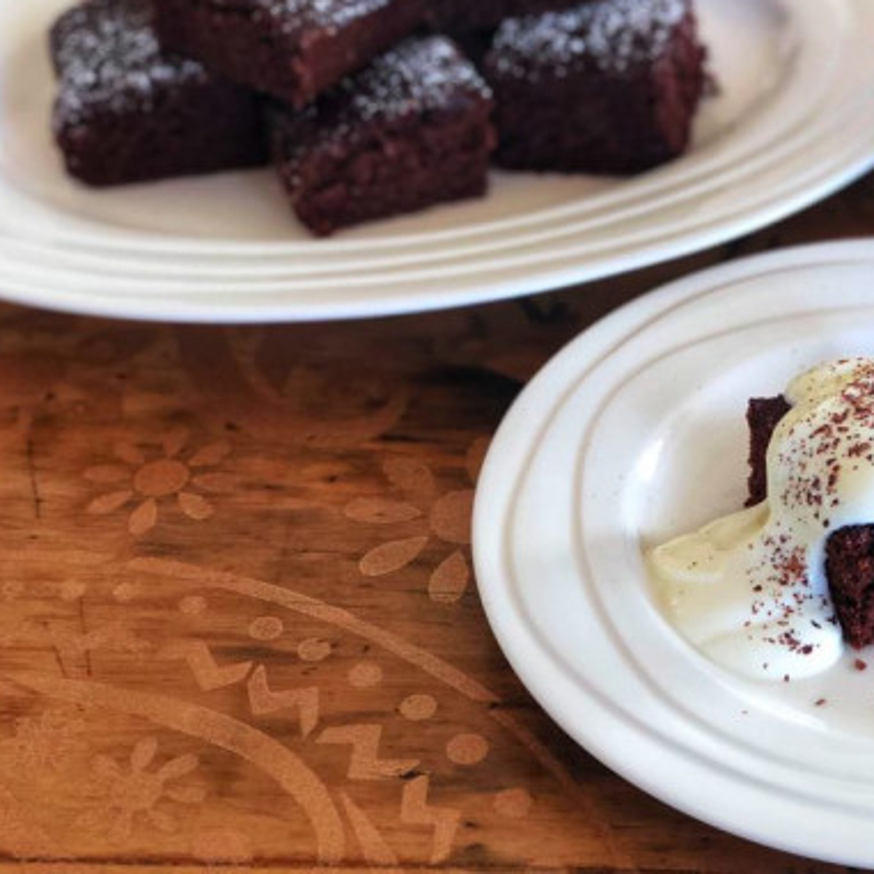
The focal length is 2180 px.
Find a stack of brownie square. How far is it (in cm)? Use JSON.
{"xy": [386, 44], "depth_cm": 60.2}
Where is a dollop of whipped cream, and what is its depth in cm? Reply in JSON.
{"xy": [808, 501], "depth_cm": 47.1}
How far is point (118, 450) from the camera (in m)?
0.53
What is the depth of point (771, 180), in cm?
57.0
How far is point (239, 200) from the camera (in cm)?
60.2
